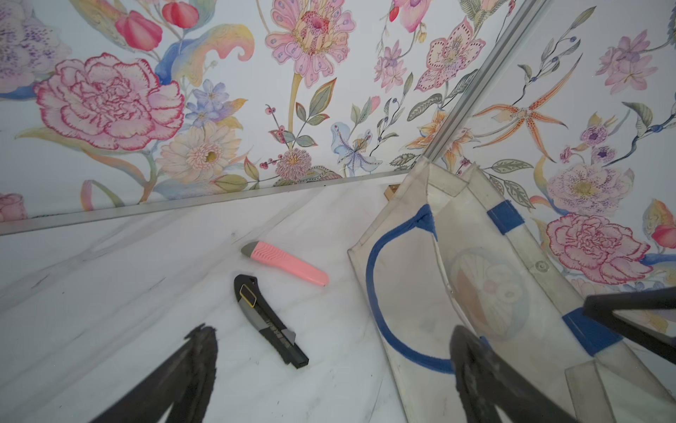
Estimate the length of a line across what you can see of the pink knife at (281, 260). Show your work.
True span ≈ 15.8 cm
Edge pixels: (244, 245), (329, 279)
Span in the image = √((329 - 244)² + (279 - 245)²) = 92 px
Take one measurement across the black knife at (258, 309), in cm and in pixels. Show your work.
True span ≈ 15.3 cm
Edge pixels: (236, 276), (299, 368)
Span in the image = √((299 - 236)² + (368 - 276)²) = 112 px
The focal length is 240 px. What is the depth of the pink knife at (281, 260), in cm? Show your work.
Distance from the camera = focal length · true span / span in the image = 240 · 15.8 / 92 = 41.2 cm
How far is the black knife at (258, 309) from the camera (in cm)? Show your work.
Distance from the camera = focal length · true span / span in the image = 240 · 15.3 / 112 = 32.8 cm
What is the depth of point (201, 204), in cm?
45.0
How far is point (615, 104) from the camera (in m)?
0.455
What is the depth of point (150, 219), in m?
0.396
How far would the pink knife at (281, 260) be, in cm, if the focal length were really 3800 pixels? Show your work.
Distance from the camera = focal length · true span / span in the image = 3800 · 15.8 / 92 = 652.6 cm
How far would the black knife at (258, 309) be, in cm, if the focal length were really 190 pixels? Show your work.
Distance from the camera = focal length · true span / span in the image = 190 · 15.3 / 112 = 26.0 cm
